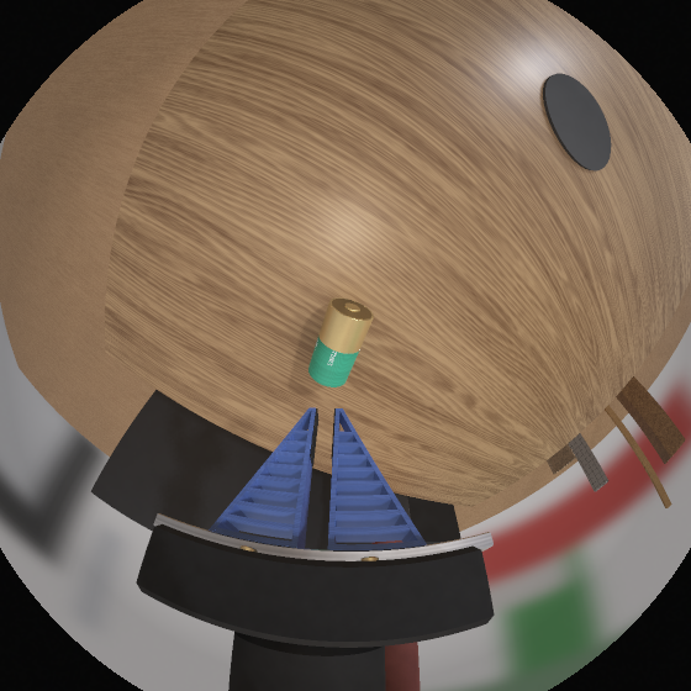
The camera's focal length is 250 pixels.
Q1. Estimate how far the surface at (476, 168) lies from the battery at (339, 341) in the physical scene.
A. 16 cm B. 73 cm C. 34 cm
A1. A

Q2. Based on this photo, what's the distance between the surface at (491, 147) and the surface at (186, 148)?
A. 23 cm B. 51 cm C. 34 cm D. 76 cm
A2. A

Q3. In this image, is the surface at (491, 147) over 26 cm away from the camera?
A. Yes B. No
A3. B

